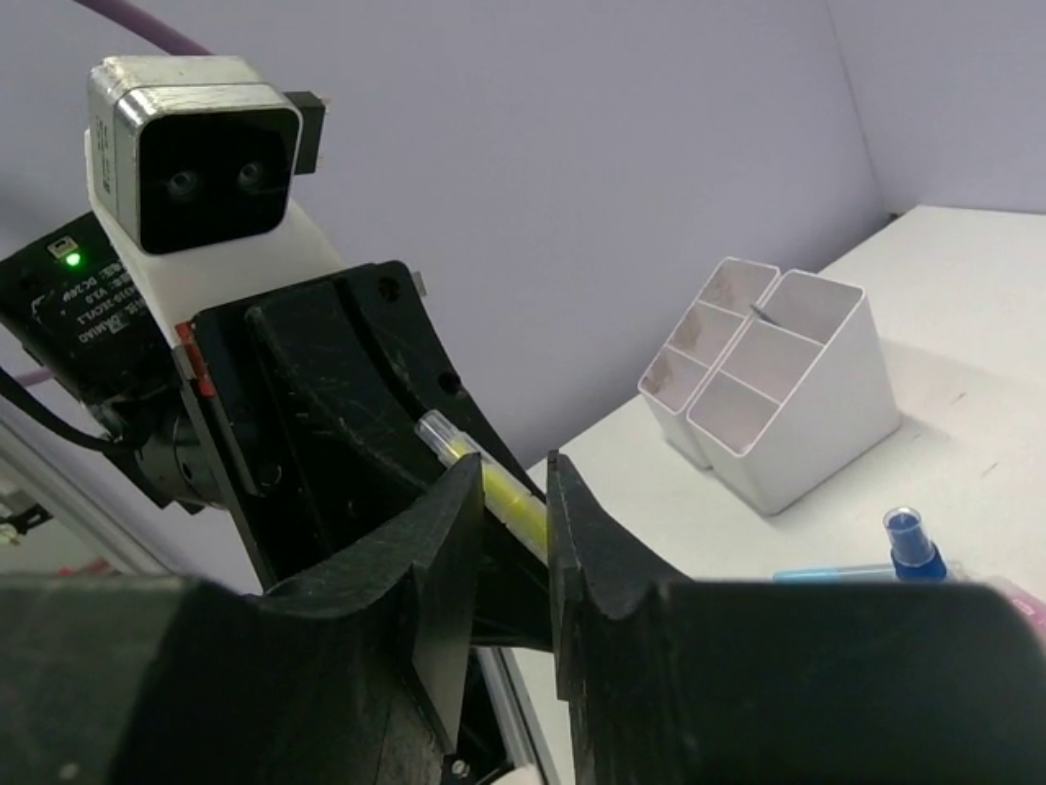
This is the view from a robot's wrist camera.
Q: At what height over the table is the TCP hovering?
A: around 32.3cm
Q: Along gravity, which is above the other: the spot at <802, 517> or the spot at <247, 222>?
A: the spot at <247, 222>
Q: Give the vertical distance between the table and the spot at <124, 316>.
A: around 39.4cm
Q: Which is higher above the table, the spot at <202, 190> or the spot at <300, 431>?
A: the spot at <202, 190>
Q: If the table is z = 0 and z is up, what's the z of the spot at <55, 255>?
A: around 41.9cm
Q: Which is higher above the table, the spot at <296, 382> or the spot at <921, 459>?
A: the spot at <296, 382>
